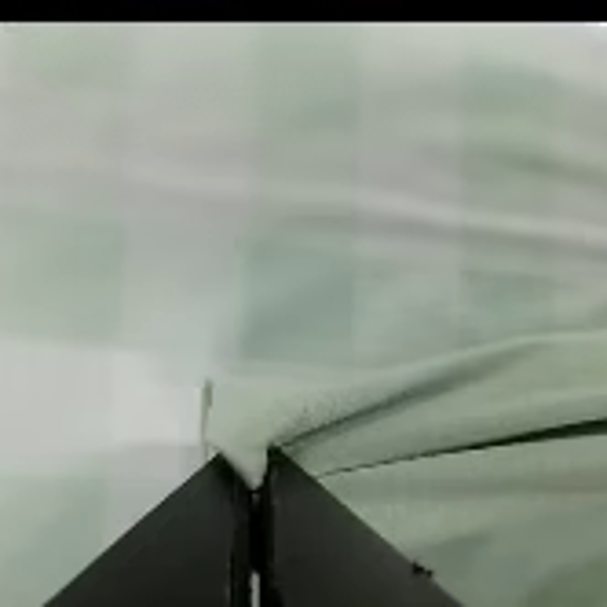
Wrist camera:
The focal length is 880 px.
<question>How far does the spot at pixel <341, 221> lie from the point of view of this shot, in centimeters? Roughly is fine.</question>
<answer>29</answer>
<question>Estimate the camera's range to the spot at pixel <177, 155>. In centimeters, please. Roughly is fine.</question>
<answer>27</answer>
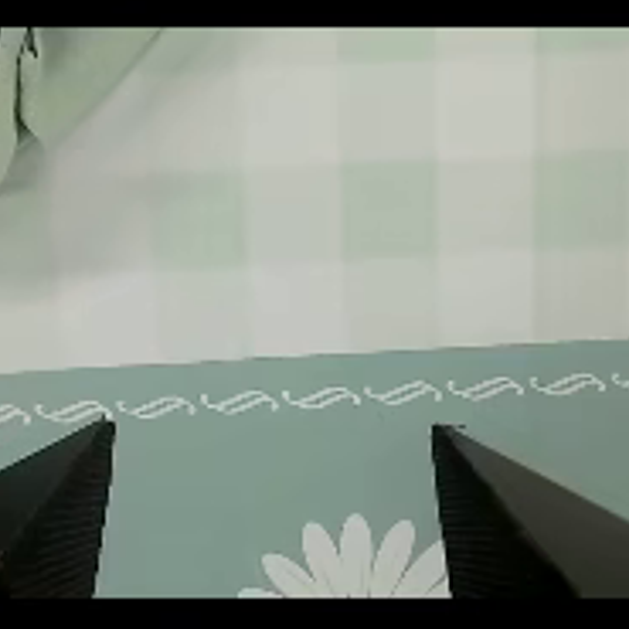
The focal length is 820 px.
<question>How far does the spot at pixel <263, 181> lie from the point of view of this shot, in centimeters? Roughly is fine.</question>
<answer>33</answer>
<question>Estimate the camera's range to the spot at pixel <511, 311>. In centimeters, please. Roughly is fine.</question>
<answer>34</answer>
